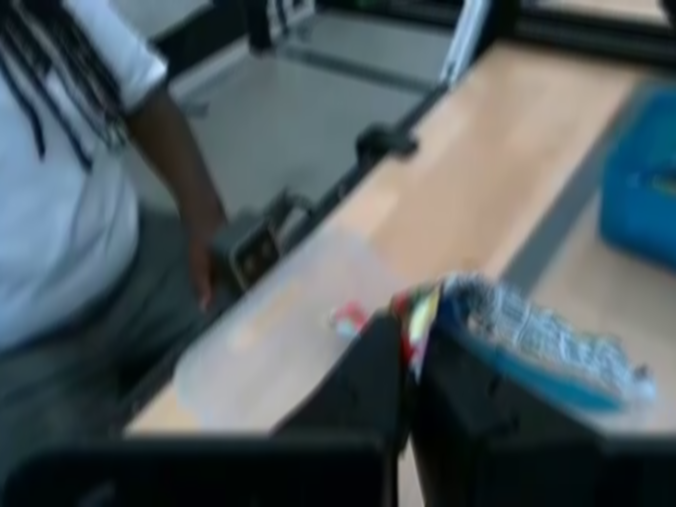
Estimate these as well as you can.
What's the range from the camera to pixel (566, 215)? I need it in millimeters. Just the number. 393
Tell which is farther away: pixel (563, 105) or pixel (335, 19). pixel (335, 19)
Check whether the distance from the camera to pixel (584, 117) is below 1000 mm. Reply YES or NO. YES
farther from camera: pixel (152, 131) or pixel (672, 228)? pixel (152, 131)
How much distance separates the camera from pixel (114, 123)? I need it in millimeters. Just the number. 583
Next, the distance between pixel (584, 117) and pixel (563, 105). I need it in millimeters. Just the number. 28
